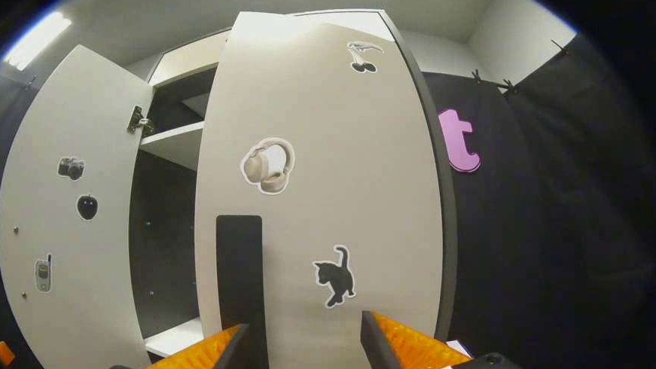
In three-dimensional space, how far apart are point <126, 282> and point <116, 155>? Roughly is fine. Answer: 0.26m.
Distance between point <498, 268> and point <187, 147> please
Roughly is fine. Answer: 1.00m.
Check whether the distance from the camera to point <111, 295> exceeds 0.1m. Answer: Yes.
Which is further off, point <498, 268> or point <116, 155>? Answer: Point <498, 268>.
